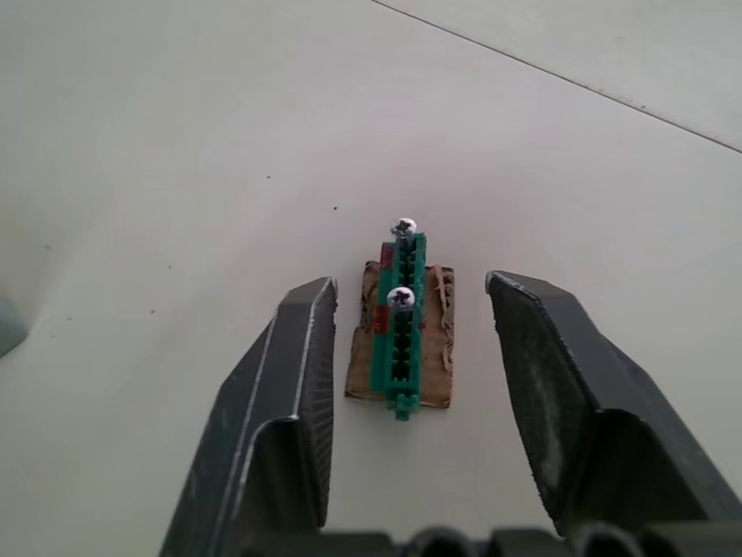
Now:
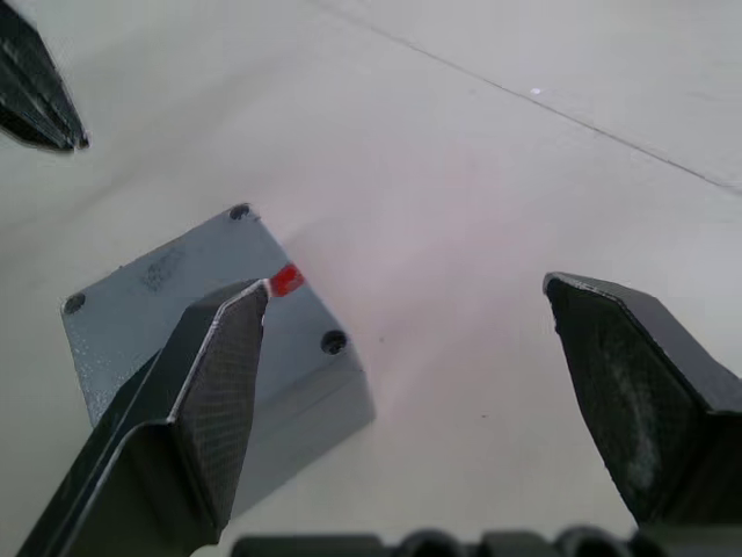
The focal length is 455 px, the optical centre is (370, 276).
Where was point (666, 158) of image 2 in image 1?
[443, 30]
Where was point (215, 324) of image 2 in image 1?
on the gripper
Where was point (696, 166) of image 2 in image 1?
[471, 36]
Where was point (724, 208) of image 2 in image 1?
[495, 76]
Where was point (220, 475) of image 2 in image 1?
on the gripper
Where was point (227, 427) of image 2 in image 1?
on the gripper
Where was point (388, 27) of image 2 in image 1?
out of view
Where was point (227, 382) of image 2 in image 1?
on the gripper
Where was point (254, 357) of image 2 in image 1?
on the gripper
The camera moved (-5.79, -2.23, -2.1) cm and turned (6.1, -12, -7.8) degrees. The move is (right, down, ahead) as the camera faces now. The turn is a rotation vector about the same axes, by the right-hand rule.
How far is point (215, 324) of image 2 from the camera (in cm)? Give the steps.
Match in image 1: it moves with the camera, so can't triangulate
Depth ≈ 7.2 cm
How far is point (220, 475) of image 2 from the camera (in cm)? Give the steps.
Match in image 1: it moves with the camera, so can't triangulate
Depth ≈ 6.9 cm
